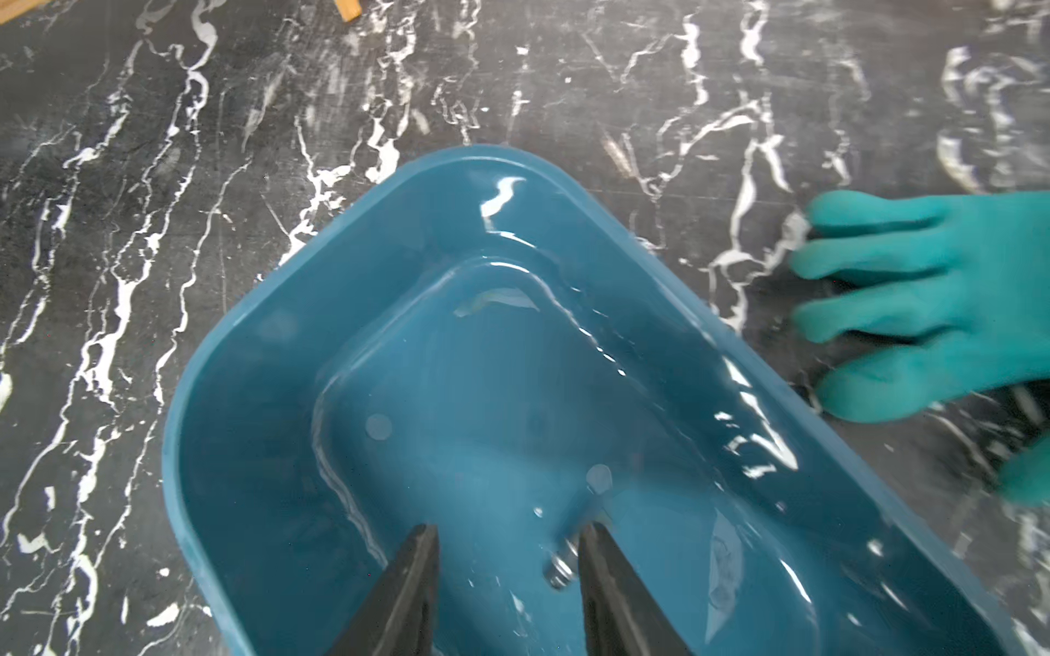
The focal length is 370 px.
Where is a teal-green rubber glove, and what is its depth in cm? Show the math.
Location: (919, 307)
Edge pixels: (919, 198), (919, 411)
Span in pixels = 411 - 198 = 213 px
True span ≈ 9.0 cm
Depth = focal length × true span / span in pixels = 370 × 9.0 / 213 = 15.6 cm
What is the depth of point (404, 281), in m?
0.18
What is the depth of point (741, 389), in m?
0.13
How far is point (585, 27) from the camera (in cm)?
22.3
